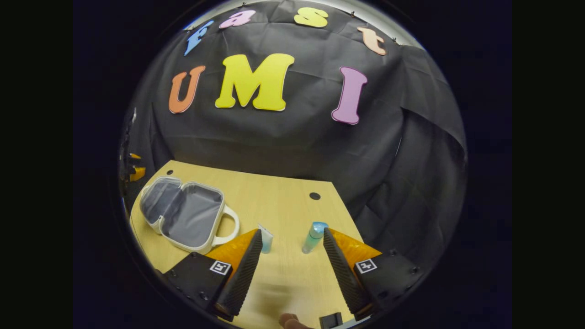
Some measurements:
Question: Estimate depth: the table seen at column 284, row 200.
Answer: 65.0 centimetres

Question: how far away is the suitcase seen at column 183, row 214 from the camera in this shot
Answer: 40.9 centimetres

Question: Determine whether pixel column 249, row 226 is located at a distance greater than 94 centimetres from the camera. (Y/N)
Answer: N

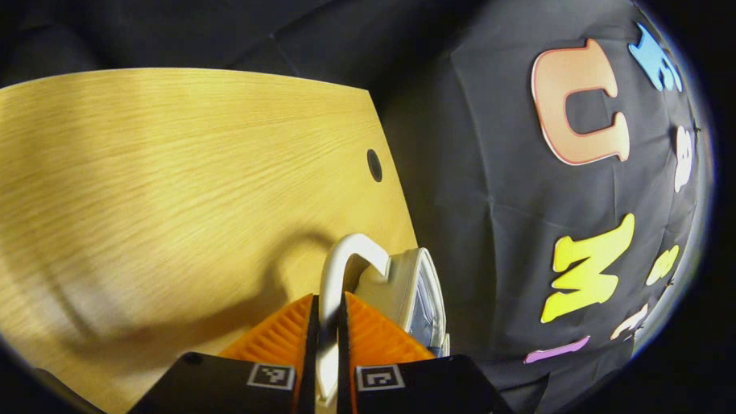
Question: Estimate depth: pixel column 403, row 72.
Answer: 40.9 centimetres

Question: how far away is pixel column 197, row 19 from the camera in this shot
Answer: 23.2 centimetres

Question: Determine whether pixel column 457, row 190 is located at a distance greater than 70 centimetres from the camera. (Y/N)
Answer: N

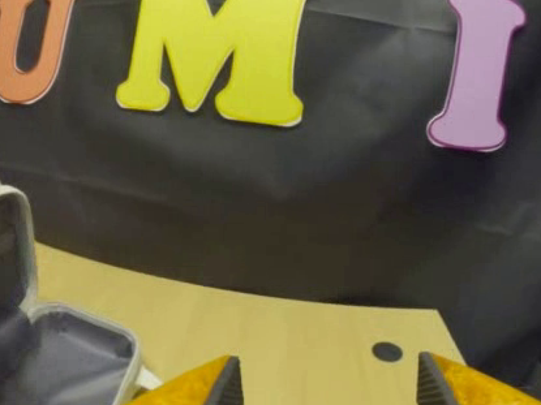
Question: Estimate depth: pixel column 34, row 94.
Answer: 77.0 centimetres

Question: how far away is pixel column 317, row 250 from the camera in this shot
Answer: 78.9 centimetres

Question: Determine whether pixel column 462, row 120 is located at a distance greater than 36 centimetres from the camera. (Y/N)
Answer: Y

